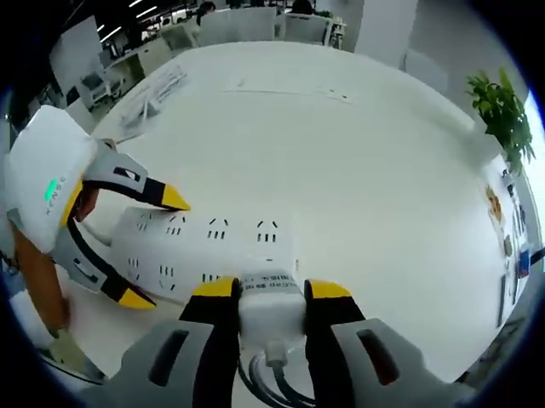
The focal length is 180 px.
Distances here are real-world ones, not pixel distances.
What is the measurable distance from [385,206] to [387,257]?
6.6cm

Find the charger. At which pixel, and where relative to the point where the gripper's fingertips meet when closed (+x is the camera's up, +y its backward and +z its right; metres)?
[271,306], offset (0.006, 0.051, -0.012)

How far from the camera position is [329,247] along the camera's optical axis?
176 mm

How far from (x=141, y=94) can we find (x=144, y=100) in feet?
0.166

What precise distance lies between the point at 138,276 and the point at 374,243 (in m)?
0.257

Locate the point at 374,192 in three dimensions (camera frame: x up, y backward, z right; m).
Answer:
(0.014, -0.207, 0.133)

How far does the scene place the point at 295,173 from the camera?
219 mm

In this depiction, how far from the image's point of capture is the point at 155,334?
0.046m

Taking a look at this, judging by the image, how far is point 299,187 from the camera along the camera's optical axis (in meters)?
0.210

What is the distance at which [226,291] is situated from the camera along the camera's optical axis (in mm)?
86

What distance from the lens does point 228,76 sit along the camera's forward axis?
14.25 inches

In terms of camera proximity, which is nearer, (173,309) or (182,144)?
(173,309)

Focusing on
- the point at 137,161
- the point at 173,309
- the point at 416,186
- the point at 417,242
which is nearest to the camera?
the point at 173,309

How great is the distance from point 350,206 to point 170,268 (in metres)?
0.203

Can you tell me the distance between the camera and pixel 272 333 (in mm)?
74

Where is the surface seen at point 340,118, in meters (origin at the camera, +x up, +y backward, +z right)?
(0.150, -0.276, 0.121)

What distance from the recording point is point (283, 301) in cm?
7.9
